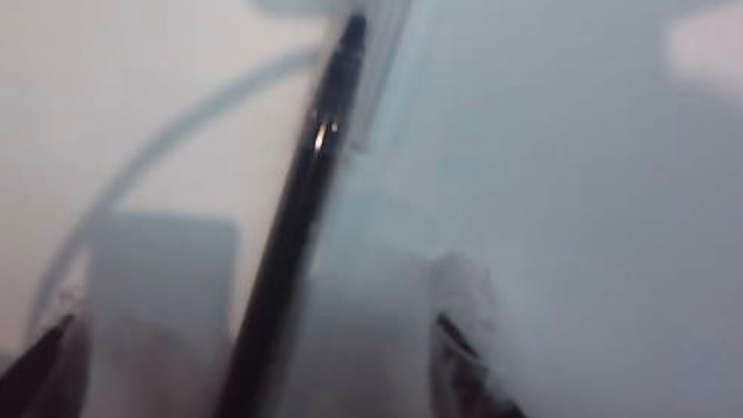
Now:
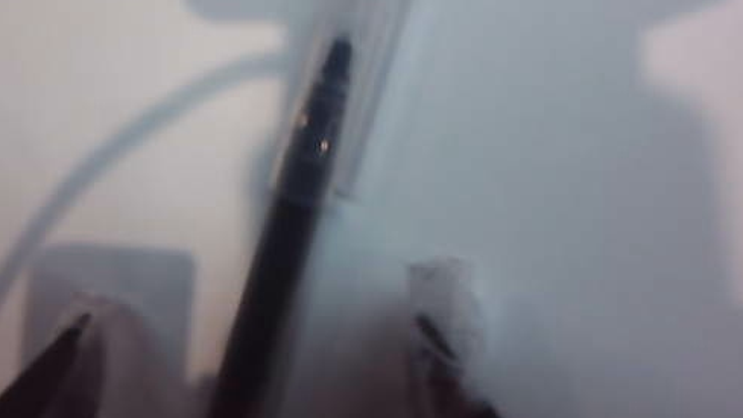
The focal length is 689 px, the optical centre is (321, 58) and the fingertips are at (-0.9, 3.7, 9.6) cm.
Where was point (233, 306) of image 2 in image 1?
[255, 269]
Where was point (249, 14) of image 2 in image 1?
[299, 5]
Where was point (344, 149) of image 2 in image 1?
[358, 109]
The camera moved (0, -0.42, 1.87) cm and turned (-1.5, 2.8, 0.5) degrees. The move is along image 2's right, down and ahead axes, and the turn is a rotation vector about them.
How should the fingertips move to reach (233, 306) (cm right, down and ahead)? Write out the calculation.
Same point in image 1: (255, 269)
Lens distortion: small
Corrected for the turn = (255, 269) rotated by (1.5, -2.8, -0.5) degrees = (223, 251)
Shift in y = 251 − 306 = -55 px
Pixels from centre = 251 − 58 = 193 px
Depth = (focal length × move down − pixels from centre × move ahead) / shift = (689 × (-0.42) − 193 × 1.87) / (-55) = (-289.38 − 360.91) / (-55) = -650.29 / (-55) = 11.8 cm
Right of the camera = (x − centre x) × depth / focal length = (233 − 321) × 11.8 / 689 = -1.5 cm
Down from the camera = (y − centre y) × depth / focal length = (306 − 58) × 11.8 / 689 = 4.2 cm
Offset = (right, down, depth) − fingertips = (-1.5, 4.2, 11.8) − (-0.9, 3.7, 9.6) = (-0.6, 0.5, 2.2) cm
Is that point where the fingertips would close? no
